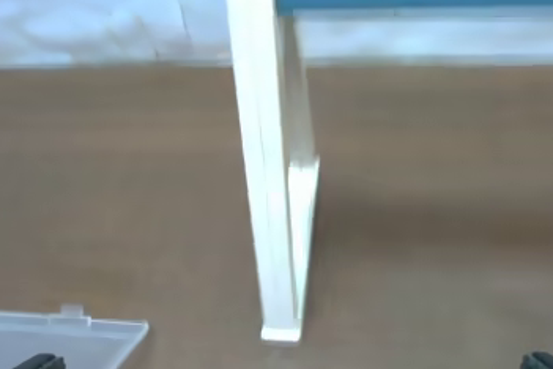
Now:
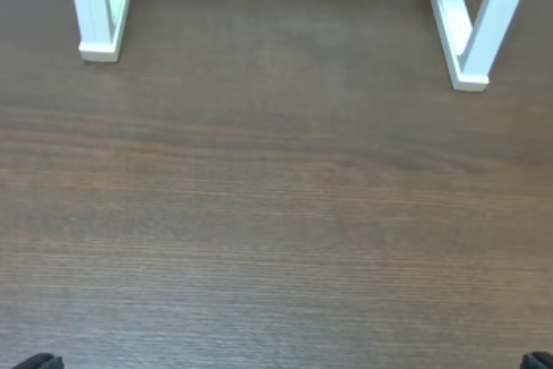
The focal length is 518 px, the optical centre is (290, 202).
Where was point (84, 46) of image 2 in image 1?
[267, 332]
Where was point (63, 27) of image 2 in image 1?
[244, 299]
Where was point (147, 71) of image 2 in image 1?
[332, 356]
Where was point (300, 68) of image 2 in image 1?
[509, 347]
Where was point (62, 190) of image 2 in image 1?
out of view
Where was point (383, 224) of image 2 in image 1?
out of view
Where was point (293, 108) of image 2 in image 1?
out of view
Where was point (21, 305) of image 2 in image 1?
out of view
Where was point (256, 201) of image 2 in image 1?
out of view
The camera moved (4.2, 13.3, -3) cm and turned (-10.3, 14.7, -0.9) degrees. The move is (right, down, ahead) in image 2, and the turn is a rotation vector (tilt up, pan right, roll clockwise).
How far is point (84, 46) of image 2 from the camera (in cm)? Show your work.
In image 1: (267, 332)
Lens distortion: small
Corrected for the turn = (267, 332) rotated by (10.3, -14.7, 0.9) degrees = (130, 238)
Shift in y = 238 - 46 = 192 px
Pixels from centre = 238 - 202 = 36 px
Depth = (focal length × move down - pixels from centre × move ahead) / shift = (518 × 13.3 - 36 × (-3)) / 192 = (6889.4 - (-108)) / 192 = 6997.4 / 192 = 36.4 cm
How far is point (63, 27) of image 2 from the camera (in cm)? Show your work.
In image 1: (244, 299)
Lens distortion: small
Corrected for the turn = (244, 299) rotated by (10.3, -14.7, 0.9) degrees = (105, 205)
Shift in y = 205 - 27 = 178 px
Pixels from centre = 205 - 202 = 3 px
Depth = (focal length × move down - pixels from centre × move ahead) / shift = (518 × 13.3 - 3 × (-3)) / 178 = (6889.4 - (-9)) / 178 = 6898.4 / 178 = 38.8 cm
